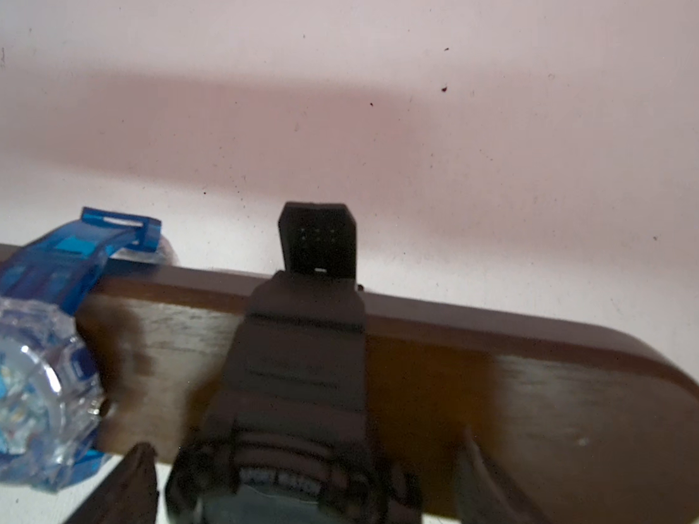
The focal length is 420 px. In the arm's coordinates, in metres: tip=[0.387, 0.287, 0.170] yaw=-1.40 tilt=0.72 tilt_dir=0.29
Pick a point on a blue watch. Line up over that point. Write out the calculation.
Blue watch: at (12, 402)
Where the gripper would land: (311, 465)
Gap right in the image ≈ -0.064 m
Gap up in the image ≈ 0.012 m
Image right, in the arm's axes = (cos(yaw), sin(yaw)) = (cos(-1.40), sin(-1.40)) = (0.170, -0.985)
Image up, in the arm's axes = (-sin(yaw), cos(yaw)) = (0.985, 0.170)
Move = gap right × image right + gap up × image up = -0.064 × (0.170, -0.985) + 0.012 × (0.985, 0.170) = (0.001, 0.065) m
Target = tip + move = (0.387, 0.287) + (0.001, 0.065) = (0.388, 0.352) m
Length of the move = √(0.001² + 0.065²) = 0.065 m
Lined up to begin with (within 0.02 m)? 0.065 ≥ 0.02, so no
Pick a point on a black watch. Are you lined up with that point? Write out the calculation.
Black watch: at (288, 515)
Where the gripper would land: (311, 465)
Gap right in the image ≈ -0.001 m
Gap up in the image ≈ -0.003 m
Image right, in the arm's axes = (cos(yaw), sin(yaw)) = (cos(-1.40), sin(-1.40)) = (0.170, -0.985)
Image up, in the arm's axes = (-sin(yaw), cos(yaw)) = (0.985, 0.170)
Move = gap right × image right + gap up × image up = -0.001 × (0.170, -0.985) + (-0.003) × (0.985, 0.170) = (-0.003, 0.000) m
Target = tip + move = (0.387, 0.287) + (-0.003, 0.000) = (0.384, 0.287) m
Length of the move = √((-0.003)² + 0.000²) = 0.003 m
Lined up (within 0.02 m)? 0.003 < 0.02, so yes
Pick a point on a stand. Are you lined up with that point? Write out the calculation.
Stand: at (544, 402)
Where the gripper would land: (311, 465)
Gap right in the image ≈ 0.051 m
Gap up in the image ≈ 0.014 m
Image right, in the arm's axes = (cos(yaw), sin(yaw)) = (cos(-1.40), sin(-1.40)) = (0.170, -0.985)
Image up, in the arm's axes = (-sin(yaw), cos(yaw)) = (0.985, 0.170)
Move = gap right × image right + gap up × image up = 0.051 × (0.170, -0.985) + 0.014 × (0.985, 0.170) = (0.022, -0.048) m
Target = tip + move = (0.387, 0.287) + (0.022, -0.048) = (0.409, 0.239) m
Length of the move = √(0.022² + (-0.048)²) = 0.053 m
Lined up (within 0.02 m)? 0.053 ≥ 0.02, so no
